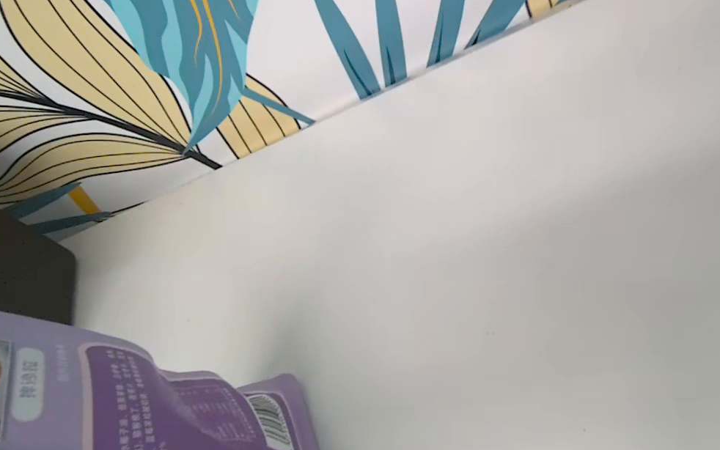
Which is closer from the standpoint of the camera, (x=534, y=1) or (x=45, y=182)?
(x=534, y=1)

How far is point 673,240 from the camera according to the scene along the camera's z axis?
0.23m

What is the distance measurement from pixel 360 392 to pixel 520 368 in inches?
3.73

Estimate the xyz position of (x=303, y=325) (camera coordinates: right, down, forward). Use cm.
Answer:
(-3.5, 6.3, 33.3)

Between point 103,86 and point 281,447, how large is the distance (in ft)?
1.14

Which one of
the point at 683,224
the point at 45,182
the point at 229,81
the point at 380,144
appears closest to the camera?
the point at 683,224

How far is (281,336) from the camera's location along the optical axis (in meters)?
0.34

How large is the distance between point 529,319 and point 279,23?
29.6 centimetres

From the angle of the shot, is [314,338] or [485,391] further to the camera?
[314,338]

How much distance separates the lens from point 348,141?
0.41 meters

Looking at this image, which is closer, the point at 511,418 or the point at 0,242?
the point at 511,418

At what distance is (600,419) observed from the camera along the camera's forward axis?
0.21 meters

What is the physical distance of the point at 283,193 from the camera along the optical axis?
42.0cm

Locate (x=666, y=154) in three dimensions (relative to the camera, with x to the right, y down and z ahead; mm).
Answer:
(170, -36, 253)

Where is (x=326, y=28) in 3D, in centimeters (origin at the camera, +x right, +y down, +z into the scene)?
(-2.4, -14.7, 41.3)

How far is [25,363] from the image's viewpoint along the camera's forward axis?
0.658 ft

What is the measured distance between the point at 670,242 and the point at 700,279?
0.02m

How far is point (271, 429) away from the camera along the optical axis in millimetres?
253

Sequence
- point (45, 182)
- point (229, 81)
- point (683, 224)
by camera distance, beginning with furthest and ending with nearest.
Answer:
1. point (45, 182)
2. point (229, 81)
3. point (683, 224)

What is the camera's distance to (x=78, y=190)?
1.811 ft

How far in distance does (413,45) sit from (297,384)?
271 millimetres

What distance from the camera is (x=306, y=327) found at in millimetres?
331

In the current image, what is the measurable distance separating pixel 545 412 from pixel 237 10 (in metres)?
0.35
